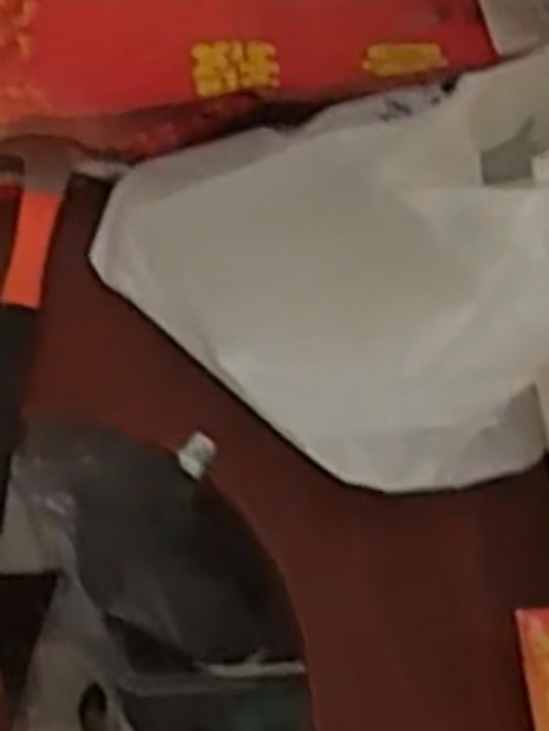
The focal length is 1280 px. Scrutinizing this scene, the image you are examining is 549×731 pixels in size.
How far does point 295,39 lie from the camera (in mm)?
822

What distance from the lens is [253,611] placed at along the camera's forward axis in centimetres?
119.7

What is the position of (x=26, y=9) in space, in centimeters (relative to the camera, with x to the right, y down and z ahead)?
(-15.9, -22.8, 80.6)

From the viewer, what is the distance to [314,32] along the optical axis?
0.821 m

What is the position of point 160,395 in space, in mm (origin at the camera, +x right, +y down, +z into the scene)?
(-62, 16, 686)

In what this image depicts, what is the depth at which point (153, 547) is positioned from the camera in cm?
117.2

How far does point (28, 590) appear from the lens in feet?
4.224

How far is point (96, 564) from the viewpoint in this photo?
1183 mm

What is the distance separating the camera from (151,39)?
2.672 feet

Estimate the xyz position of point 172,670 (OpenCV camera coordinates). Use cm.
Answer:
(-9.3, 27.5, 116.2)

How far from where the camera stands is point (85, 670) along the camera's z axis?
44.43 inches

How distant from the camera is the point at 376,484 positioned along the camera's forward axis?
646mm

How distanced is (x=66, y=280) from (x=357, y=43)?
0.259 m
